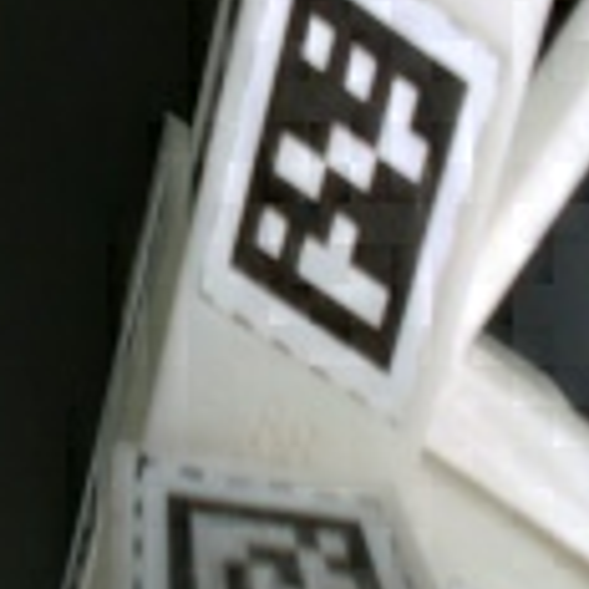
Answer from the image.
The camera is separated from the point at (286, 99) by 9 cm.
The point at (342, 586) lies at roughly 7 cm from the camera.
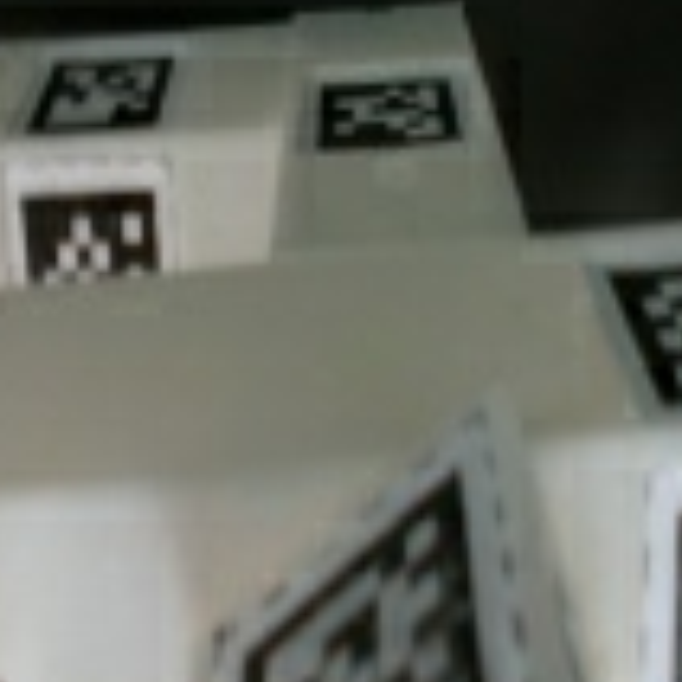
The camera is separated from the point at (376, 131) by 14 cm.
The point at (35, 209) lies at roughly 15 cm from the camera.
